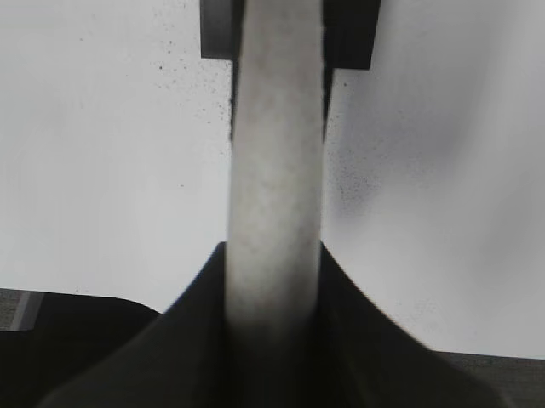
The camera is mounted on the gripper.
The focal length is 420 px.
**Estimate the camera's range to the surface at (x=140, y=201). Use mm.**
It's 234 mm away.

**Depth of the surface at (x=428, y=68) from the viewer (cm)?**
19.1 cm from the camera.

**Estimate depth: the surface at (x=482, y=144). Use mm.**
Roughly 208 mm from the viewpoint.

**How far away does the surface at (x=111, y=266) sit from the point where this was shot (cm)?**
Looks like 25.9 cm.

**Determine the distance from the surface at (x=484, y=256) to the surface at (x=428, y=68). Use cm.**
They're about 11.8 cm apart.

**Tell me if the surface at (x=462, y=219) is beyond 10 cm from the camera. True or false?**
True.

